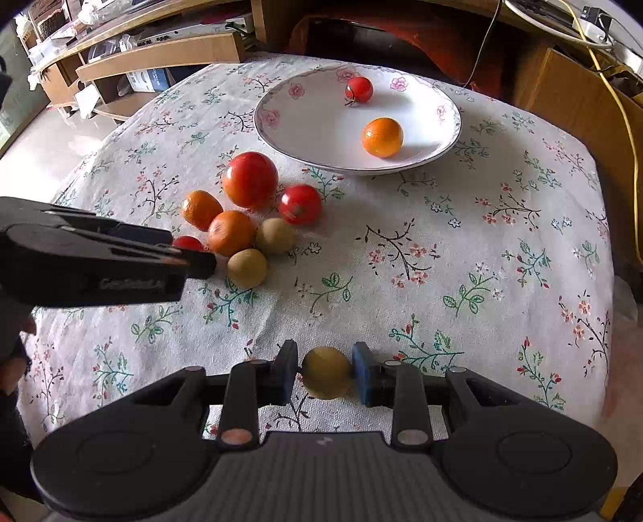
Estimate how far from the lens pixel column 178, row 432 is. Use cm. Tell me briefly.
From the viewpoint of this photo, pixel column 178, row 432 is 5.3 centimetres away.

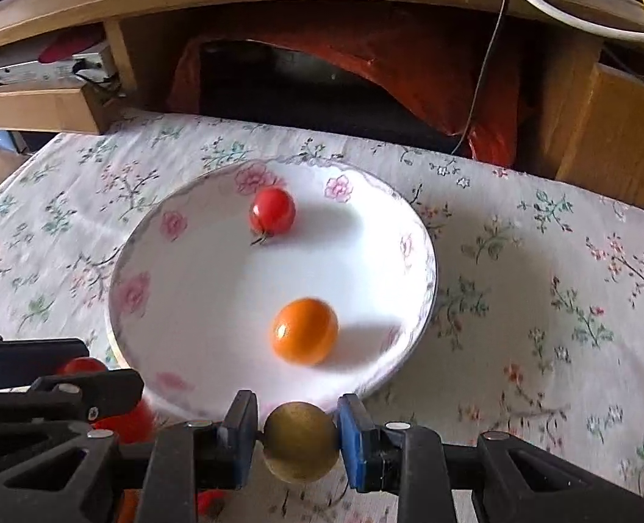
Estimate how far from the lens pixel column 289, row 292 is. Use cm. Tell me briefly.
From the viewpoint of this photo, pixel column 289, row 292 is 26.7 centimetres away.

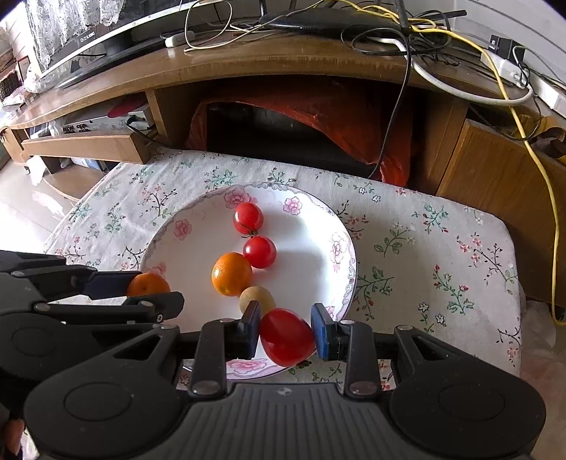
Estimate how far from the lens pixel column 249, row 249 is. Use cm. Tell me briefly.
From the viewpoint of this photo, pixel column 249, row 249 is 22.3 centimetres away.

